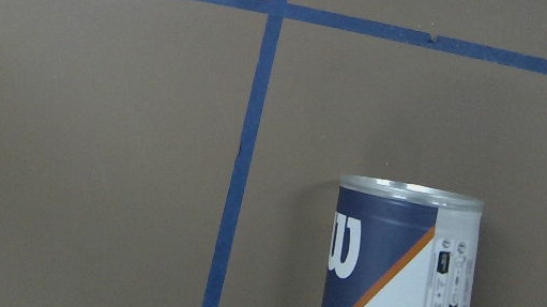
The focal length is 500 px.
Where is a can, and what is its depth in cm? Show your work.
Pixel: (404, 236)
Edges: (329, 255), (472, 274)
Span in the image = sqrt((472 - 329)^2 + (274 - 255)^2) = 144 px
Physical span ≈ 7.1 cm
Depth = focal length * physical span / span in the image = 500 * 7.1 / 144 = 24.7 cm
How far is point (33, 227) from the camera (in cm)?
31.5
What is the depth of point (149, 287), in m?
0.31
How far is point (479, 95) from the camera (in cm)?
32.0
